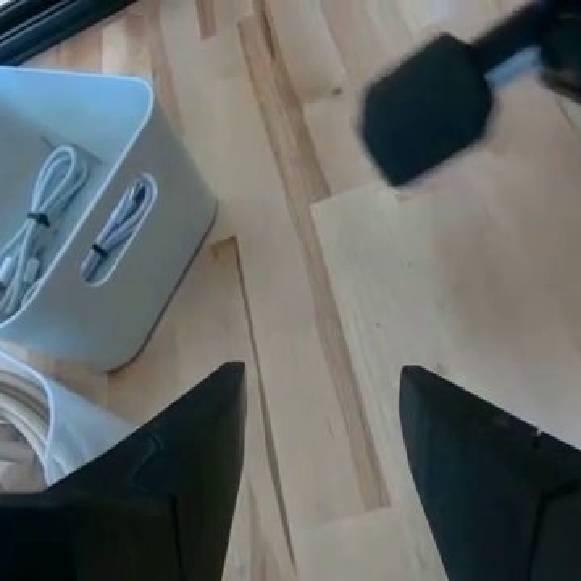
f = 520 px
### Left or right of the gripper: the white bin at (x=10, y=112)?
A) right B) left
B) left

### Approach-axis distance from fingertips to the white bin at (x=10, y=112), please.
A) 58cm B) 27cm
B) 27cm

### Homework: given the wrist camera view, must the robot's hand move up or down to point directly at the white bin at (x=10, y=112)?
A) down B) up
B) up

